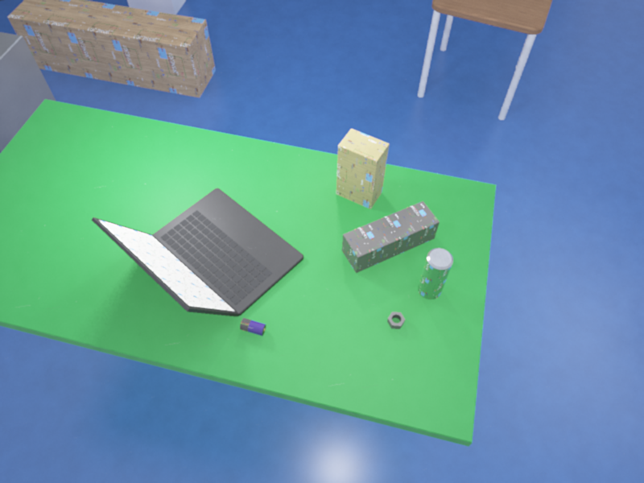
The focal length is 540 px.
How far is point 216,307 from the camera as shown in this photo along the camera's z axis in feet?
3.554

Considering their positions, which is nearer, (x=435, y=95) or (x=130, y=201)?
(x=130, y=201)

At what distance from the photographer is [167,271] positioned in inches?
42.95

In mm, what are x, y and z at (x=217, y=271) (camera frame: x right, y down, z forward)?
(-236, 68, 1212)

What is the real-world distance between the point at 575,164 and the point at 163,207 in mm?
1747

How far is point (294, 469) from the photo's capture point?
5.140ft

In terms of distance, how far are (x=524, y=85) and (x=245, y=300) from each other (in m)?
1.977

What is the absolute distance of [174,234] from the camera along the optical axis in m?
1.271

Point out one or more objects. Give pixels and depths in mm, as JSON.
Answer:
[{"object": "box", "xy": [389, 237], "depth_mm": 1202}, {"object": "nut", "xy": [396, 324], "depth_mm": 1135}, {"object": "battery", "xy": [253, 327], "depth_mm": 1122}, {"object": "can", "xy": [435, 273], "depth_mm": 1096}]

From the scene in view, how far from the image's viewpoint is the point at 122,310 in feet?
3.840

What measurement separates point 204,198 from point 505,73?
1.863m

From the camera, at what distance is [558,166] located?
225.2 cm

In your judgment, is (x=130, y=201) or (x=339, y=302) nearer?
(x=339, y=302)

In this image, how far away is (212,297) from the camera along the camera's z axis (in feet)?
3.719

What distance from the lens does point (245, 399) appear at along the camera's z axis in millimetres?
1683

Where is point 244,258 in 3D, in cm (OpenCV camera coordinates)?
(-17.9, 3.8, 123.5)

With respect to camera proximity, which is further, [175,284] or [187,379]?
[187,379]

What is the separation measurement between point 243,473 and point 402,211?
2.986ft
